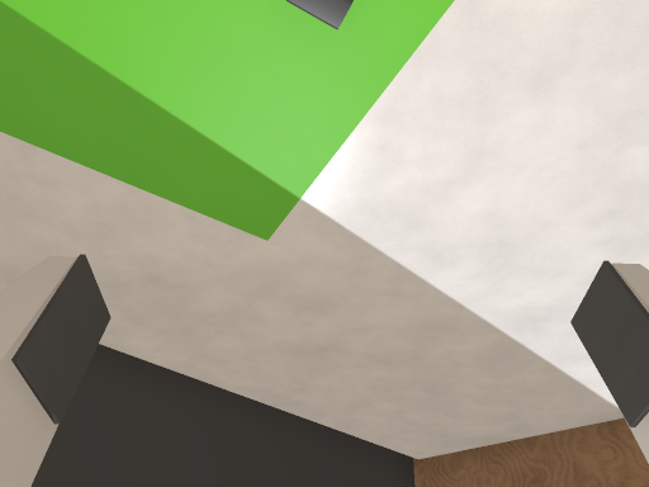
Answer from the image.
Input: What's the camera-distance offset of the surface at (522, 332) beyond the surface at (279, 265)? Measure in cm. Number only.
Output: 6.1
Input: What's the camera-distance offset of the surface at (365, 482) beyond the surface at (309, 118)? Measure in cm. Number only.
Output: 47.4
Input: What's the camera-distance offset of the surface at (418, 343) beyond the surface at (133, 206)? Measure in cm. Number only.
Output: 13.9
Input: Looking at this photo, what's the depth of the surface at (396, 294)? Measure in cm. Number only.
Output: 42.6
Input: Estimate how far the surface at (522, 332) lies from the surface at (309, 118) in the physical scene. Measure in cm. Number only.
Output: 32.9
Input: Please give distance of the surface at (133, 206) from the surface at (418, 343). Measure in cm. Number only.
Output: 32.3
